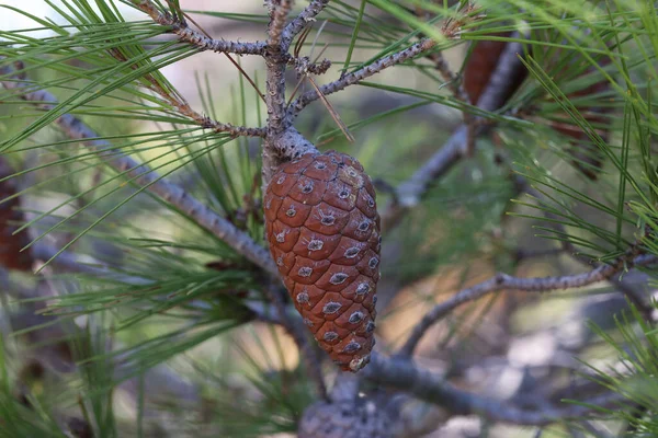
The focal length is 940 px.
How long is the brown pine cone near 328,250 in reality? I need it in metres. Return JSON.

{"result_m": 0.081}

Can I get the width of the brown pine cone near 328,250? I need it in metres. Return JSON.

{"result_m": 0.040}

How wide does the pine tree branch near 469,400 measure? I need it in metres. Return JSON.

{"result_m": 0.011}

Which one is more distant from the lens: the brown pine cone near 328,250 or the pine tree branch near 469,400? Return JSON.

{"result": "pine tree branch"}

